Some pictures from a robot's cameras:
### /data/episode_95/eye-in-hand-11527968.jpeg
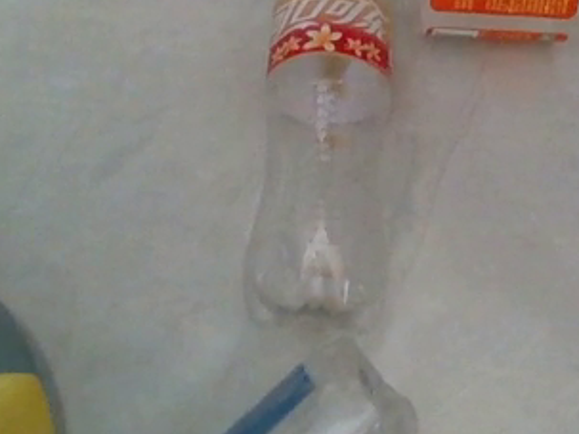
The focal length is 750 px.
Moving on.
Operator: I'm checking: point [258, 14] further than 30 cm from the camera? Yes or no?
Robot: Yes.
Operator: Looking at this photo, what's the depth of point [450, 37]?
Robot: 41.0 cm.
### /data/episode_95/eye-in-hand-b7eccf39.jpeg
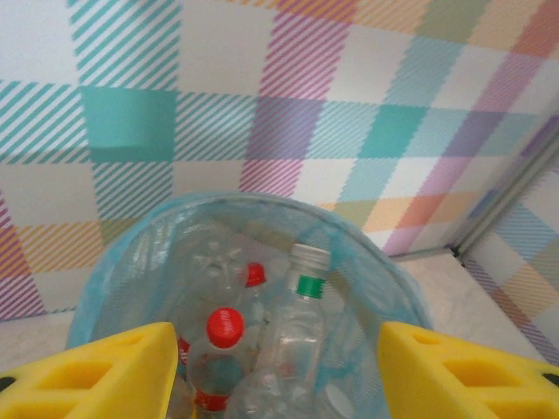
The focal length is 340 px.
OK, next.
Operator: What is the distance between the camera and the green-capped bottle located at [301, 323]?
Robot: 31.8 cm.
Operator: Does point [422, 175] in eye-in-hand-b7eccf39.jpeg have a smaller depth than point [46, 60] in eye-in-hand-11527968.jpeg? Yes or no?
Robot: No.
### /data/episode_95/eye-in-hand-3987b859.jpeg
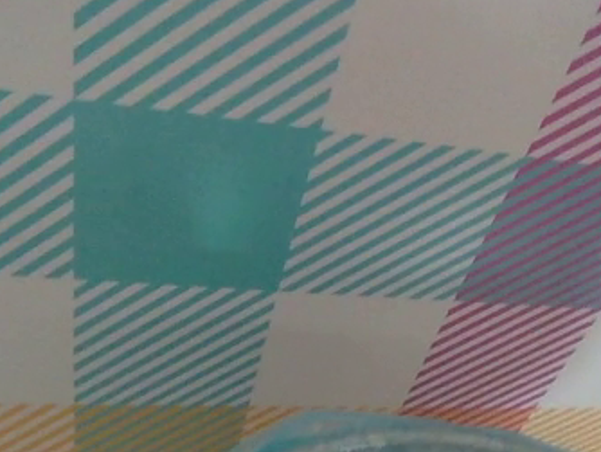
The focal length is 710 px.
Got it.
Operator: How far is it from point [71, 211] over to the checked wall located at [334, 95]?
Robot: 11.1 cm.
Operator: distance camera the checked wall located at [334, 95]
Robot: 25.9 cm.
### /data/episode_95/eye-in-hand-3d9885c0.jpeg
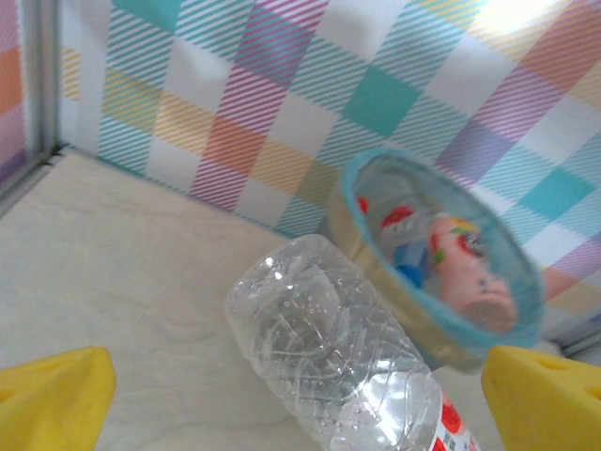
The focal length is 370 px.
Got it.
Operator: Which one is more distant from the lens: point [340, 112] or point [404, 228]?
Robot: Point [340, 112].
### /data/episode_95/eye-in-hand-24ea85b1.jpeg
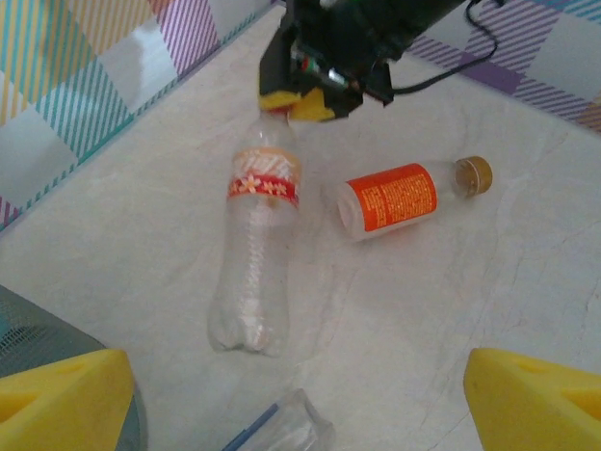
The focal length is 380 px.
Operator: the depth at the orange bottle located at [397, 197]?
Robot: 34.2 cm.
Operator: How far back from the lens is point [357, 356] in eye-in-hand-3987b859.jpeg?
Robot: 36.1 cm.
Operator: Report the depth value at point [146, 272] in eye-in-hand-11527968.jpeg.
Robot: 38.0 cm.
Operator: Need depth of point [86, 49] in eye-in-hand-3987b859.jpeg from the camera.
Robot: 23.8 cm.
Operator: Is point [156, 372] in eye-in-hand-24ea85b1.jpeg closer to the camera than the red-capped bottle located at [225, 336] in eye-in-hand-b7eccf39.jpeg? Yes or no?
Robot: No.
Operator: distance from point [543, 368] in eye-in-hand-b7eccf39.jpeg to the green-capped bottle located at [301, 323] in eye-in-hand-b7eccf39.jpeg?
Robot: 26.5 cm.
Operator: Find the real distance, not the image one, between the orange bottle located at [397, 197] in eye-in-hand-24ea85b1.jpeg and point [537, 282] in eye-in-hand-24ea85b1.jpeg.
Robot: 16.3 cm.
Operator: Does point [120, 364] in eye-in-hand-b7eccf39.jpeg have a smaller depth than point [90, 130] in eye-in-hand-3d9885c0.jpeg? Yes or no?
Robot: Yes.
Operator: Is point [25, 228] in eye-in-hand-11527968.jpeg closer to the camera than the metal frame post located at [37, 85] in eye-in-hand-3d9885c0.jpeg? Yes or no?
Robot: Yes.
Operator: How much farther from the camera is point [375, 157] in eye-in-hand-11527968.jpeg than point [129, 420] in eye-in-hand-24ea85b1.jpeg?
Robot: 7.8 cm.
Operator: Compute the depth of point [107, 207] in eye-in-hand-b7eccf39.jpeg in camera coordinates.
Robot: 41.3 cm.
